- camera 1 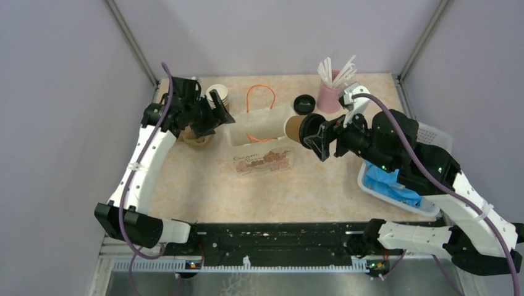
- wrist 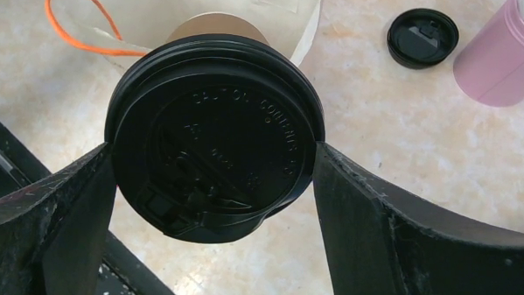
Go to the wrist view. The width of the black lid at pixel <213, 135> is eight centimetres.
